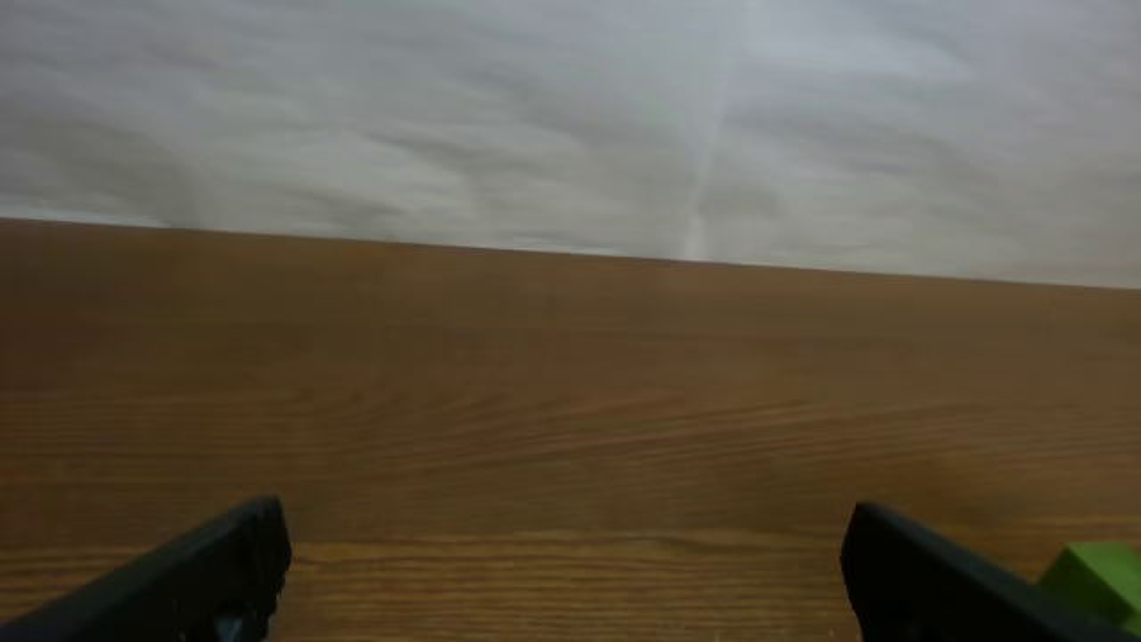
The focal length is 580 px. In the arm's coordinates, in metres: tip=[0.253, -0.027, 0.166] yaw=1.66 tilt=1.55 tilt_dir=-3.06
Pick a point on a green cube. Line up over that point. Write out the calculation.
Green cube: pixel (1100, 580)
Going straight down, the gripper lands: below the image
Gap right in the image ≈ 0.204 m
Gap up in the image ≈ 0.083 m
Image right, in the arm's axes = (cos(yaw), sin(yaw)) = (cos(1.66), sin(1.66)) = (-0.089, 0.996)
Image up, in the arm's axes = (-sin(yaw), cos(yaw)) = (-0.996, -0.089)
Move = gap right · image right + gap up · image up = 0.204 · (-0.089, 0.996) + 0.083 · (-0.996, -0.089) = (-0.101, 0.196) m
New position = tip + move = (0.253, -0.027) + (-0.101, 0.196) = (0.152, 0.169) m
Length of the move = √((-0.101)² + 0.196²) = 0.220 m
Already lined up (within 0.02 m)? 0.220 ≥ 0.02, so no
